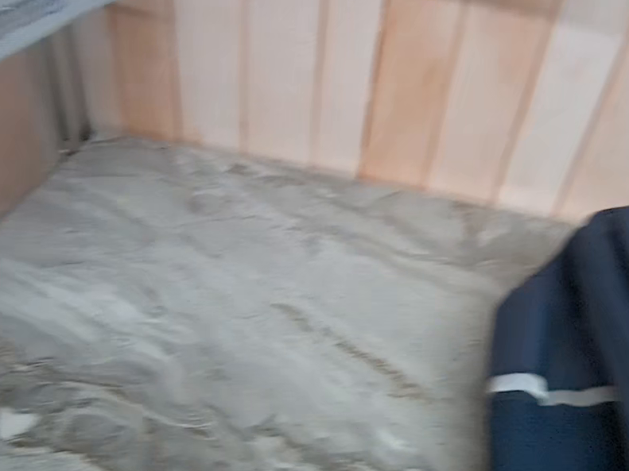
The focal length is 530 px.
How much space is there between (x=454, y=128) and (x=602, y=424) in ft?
1.091

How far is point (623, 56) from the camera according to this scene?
0.457 metres

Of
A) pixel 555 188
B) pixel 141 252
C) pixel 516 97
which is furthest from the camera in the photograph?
pixel 555 188

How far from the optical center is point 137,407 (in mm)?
295

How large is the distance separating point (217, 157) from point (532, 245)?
0.970ft

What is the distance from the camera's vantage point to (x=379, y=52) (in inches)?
19.52

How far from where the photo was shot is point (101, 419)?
0.942 ft

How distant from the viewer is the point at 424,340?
0.355 metres

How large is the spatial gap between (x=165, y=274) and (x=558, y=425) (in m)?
0.272

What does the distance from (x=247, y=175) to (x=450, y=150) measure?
194 mm

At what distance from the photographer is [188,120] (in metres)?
0.562

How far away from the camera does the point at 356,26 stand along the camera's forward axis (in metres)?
0.490

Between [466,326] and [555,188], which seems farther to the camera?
[555,188]

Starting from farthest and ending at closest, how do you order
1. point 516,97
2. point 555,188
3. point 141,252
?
point 555,188 > point 516,97 > point 141,252

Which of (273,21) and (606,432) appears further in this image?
(273,21)

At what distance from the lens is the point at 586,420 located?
0.766ft

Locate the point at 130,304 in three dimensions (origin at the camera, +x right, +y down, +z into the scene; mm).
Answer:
(-119, 45, 358)

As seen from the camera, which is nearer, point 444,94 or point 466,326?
point 466,326

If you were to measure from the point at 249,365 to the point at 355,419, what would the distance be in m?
0.073

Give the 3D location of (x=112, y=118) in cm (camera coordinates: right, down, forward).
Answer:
(-20.0, -10.5, 57.7)

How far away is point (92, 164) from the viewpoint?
490mm

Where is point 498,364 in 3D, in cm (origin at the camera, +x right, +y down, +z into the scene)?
(10.0, 6.6, 27.7)

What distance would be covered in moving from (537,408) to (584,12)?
1.116ft
